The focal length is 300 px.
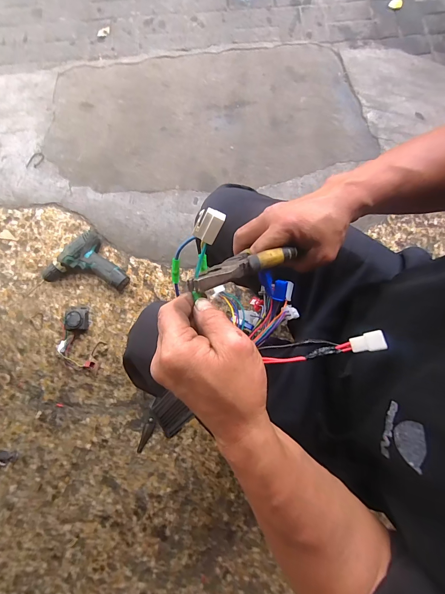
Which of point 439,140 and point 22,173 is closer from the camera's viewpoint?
point 439,140

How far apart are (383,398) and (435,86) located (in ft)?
4.120

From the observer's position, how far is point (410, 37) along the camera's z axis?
3.732 feet

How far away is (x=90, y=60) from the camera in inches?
42.86

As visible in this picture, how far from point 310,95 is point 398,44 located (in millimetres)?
492

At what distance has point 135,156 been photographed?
3.066ft

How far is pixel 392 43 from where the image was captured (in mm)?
1128

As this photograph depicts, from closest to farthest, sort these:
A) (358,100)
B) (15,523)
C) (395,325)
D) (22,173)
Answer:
(395,325)
(15,523)
(22,173)
(358,100)

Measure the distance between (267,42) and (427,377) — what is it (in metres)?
1.384

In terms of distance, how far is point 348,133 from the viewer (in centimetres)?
96.6

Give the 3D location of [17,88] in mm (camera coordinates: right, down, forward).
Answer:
(-770, -785, 1036)

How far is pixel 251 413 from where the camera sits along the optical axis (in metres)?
0.219

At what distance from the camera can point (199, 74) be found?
1.056m

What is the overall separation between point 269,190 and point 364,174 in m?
0.612

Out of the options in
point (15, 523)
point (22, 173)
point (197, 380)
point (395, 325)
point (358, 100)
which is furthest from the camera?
point (358, 100)

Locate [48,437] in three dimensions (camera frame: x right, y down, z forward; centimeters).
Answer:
(-45.3, 35.9, 78.1)

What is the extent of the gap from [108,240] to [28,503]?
27.43 inches

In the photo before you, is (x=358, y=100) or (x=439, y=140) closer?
(x=439, y=140)

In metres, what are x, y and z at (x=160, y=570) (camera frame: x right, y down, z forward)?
(-0.148, 0.636, 0.740)

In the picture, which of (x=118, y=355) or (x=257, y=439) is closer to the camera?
(x=257, y=439)

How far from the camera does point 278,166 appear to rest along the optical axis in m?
0.923

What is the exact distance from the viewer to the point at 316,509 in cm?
23.7

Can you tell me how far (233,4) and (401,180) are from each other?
1.363 meters
